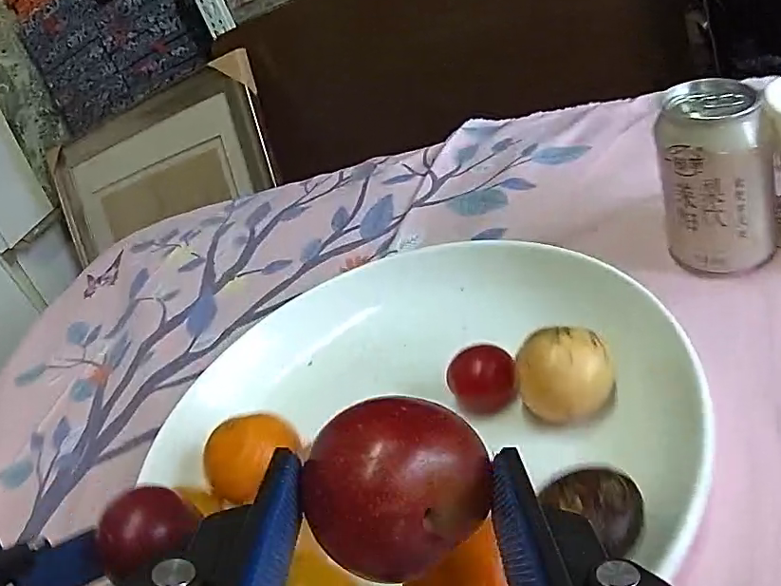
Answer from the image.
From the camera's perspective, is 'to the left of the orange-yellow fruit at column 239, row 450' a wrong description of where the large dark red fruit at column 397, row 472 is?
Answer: yes
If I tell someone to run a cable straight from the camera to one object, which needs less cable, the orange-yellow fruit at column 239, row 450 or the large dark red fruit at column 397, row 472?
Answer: the large dark red fruit
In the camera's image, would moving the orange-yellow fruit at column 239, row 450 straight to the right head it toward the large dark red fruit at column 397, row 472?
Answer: yes
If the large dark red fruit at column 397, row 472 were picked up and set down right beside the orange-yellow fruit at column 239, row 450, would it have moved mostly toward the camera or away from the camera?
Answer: away from the camera
